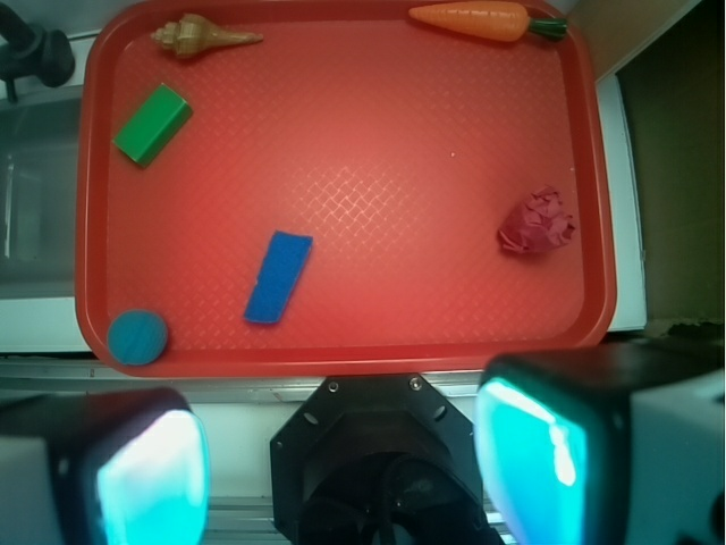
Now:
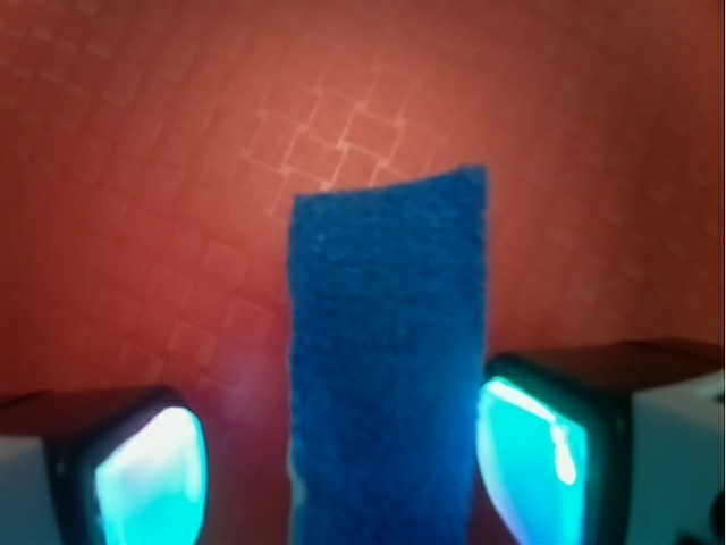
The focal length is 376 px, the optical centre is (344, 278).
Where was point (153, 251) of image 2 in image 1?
[241, 229]
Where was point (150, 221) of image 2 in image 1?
[243, 222]
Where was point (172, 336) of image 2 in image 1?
[238, 250]
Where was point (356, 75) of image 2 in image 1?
[304, 206]
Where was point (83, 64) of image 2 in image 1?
[240, 176]
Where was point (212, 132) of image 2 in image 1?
[266, 206]
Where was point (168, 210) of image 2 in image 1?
[249, 221]
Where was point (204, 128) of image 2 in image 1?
[264, 205]
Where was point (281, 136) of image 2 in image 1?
[281, 214]
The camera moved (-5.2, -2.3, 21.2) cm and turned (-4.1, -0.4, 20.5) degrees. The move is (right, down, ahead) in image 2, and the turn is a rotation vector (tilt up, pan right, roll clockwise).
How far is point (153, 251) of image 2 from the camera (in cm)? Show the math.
In image 1: (241, 229)
Lens distortion: small
Without the rotation = (241, 229) rotated by (4.1, 0.4, -20.5) degrees = (227, 241)
Parallax in x = 227 - 153 = 74 px
Pixels from centre = 227 - 344 = -117 px
Depth = (focal length * move right - pixels from centre * move ahead) / parallax = (376 * (-5.2) - (-117) * 21.2) / 74 = (-1955.2 - (-2480.4)) / 74 = 525.2 / 74 = 7.1 cm
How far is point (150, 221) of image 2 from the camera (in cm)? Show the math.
In image 1: (243, 222)
Lens distortion: small
Without the rotation = (243, 222) rotated by (4.1, 0.4, -20.5) degrees = (227, 234)
Parallax in x = 227 - 150 = 77 px
Pixels from centre = 227 - 344 = -117 px
Depth = (focal length * move right - pixels from centre * move ahead) / parallax = (376 * (-5.2) - (-117) * 21.2) / 77 = (-1955.2 - (-2480.4)) / 77 = 525.2 / 77 = 6.8 cm
